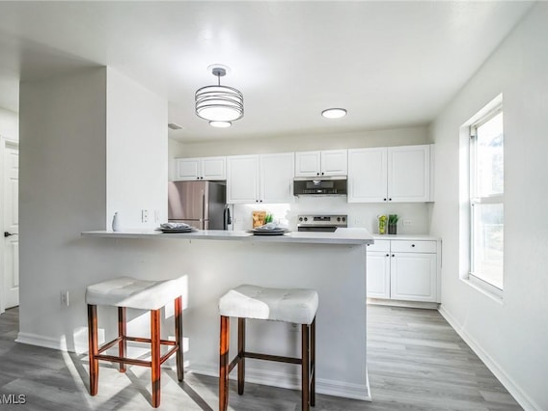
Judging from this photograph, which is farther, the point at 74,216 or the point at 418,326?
the point at 418,326

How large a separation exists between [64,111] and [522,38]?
3446 mm

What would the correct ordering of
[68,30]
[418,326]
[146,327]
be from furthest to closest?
[418,326], [146,327], [68,30]

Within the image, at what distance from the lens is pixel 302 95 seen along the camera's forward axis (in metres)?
3.28

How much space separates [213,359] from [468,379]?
1.78 metres

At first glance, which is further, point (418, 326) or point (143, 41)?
point (418, 326)

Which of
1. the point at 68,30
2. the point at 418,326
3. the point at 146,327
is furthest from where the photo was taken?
the point at 418,326

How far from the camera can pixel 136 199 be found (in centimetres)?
292

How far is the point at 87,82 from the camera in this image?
2674mm

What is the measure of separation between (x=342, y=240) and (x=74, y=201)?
2275 millimetres

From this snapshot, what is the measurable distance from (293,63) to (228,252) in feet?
5.14

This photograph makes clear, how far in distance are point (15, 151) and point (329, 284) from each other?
4145 mm

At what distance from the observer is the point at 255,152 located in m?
5.19

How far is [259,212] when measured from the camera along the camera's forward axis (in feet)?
16.6

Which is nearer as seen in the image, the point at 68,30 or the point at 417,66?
the point at 68,30

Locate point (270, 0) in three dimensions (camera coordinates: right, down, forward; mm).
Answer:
(-20, -1149, 1788)

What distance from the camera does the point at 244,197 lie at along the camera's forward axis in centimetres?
484

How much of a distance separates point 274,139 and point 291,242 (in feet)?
11.0

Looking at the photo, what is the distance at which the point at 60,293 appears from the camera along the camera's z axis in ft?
8.90

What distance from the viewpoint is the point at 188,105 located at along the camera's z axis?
3.54 metres

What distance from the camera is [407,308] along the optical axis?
3.95 m

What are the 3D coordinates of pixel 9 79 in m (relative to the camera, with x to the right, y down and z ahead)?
(-2.39, -1.13, 2.83)

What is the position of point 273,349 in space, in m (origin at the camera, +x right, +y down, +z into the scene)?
(0.00, 0.97, 2.14)
